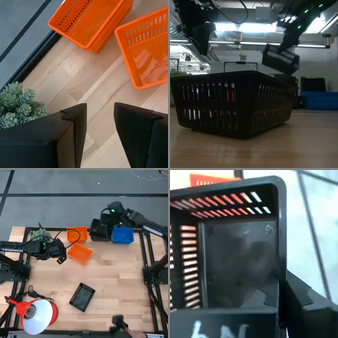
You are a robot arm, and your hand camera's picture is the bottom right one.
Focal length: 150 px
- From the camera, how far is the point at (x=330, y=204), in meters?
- 1.855 m, roughly.
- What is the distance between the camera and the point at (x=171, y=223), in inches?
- It's about 5.9 in away.
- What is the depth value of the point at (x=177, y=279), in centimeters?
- I'd say 15.4 cm.
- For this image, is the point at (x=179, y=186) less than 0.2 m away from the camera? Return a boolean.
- False
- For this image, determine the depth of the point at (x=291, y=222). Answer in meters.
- Around 1.471 m.
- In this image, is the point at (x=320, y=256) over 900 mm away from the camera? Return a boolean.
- True
